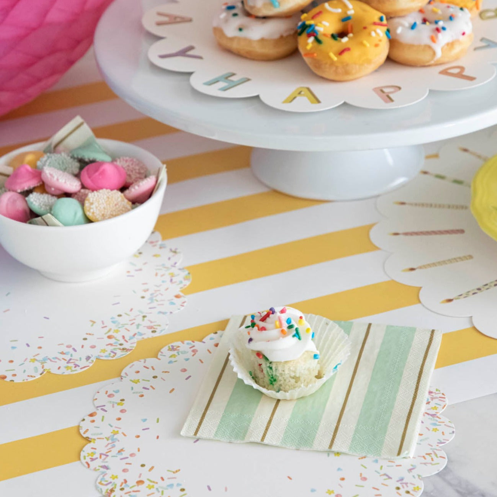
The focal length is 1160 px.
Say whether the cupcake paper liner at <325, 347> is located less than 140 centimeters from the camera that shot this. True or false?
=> True
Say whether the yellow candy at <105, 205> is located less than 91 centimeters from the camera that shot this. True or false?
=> True
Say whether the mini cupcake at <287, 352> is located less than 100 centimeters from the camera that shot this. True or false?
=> True
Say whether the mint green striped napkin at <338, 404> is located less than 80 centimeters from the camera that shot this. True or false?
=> True
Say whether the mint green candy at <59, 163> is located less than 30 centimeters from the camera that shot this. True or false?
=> False
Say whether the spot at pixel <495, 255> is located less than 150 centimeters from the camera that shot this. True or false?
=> True
